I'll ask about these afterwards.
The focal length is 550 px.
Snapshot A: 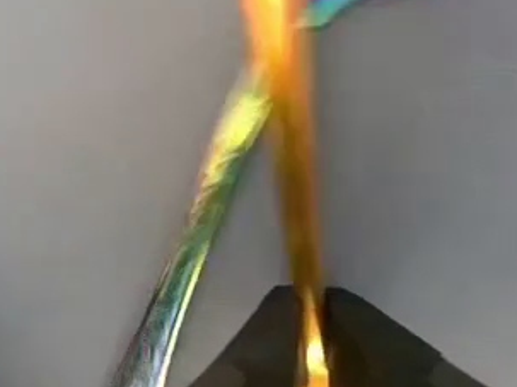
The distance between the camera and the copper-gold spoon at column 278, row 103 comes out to 102 mm.
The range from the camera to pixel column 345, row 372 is 85 mm.
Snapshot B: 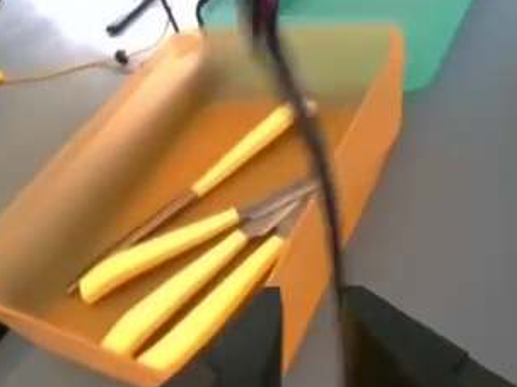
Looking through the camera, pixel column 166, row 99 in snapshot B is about 428 mm away.
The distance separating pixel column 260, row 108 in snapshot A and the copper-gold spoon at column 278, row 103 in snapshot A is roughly 4 mm.
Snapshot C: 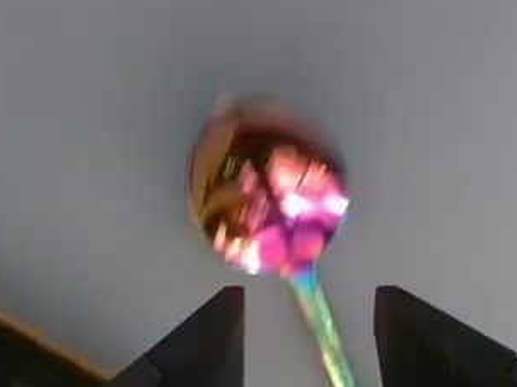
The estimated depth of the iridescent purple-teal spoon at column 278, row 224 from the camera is 167 mm.
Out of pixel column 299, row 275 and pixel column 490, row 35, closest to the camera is pixel column 490, row 35.
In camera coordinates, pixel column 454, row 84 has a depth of 174 mm.
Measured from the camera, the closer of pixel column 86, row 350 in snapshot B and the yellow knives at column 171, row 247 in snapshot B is pixel column 86, row 350 in snapshot B.
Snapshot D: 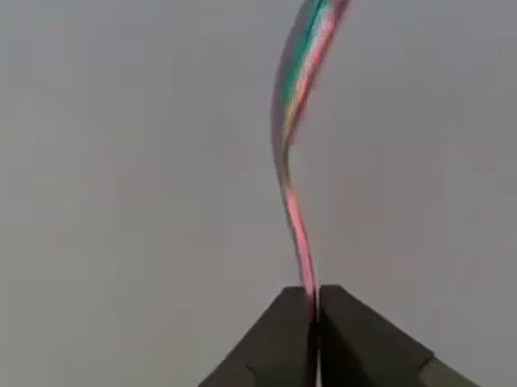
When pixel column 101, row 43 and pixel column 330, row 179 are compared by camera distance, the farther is pixel column 101, row 43.
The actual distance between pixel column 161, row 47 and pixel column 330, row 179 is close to 83 mm.
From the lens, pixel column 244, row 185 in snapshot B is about 381 mm away.
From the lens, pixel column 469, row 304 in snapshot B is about 273 mm away.
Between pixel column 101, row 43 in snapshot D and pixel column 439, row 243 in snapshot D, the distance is 140 mm.
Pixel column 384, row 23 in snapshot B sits 343 mm from the camera.
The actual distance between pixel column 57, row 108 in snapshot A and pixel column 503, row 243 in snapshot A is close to 91 mm.
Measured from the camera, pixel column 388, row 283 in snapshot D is 147 mm away.
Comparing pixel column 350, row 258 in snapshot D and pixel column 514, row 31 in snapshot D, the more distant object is pixel column 514, row 31 in snapshot D.
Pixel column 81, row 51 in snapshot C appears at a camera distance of 153 mm.
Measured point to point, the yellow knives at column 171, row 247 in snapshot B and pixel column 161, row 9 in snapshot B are 2692 mm apart.
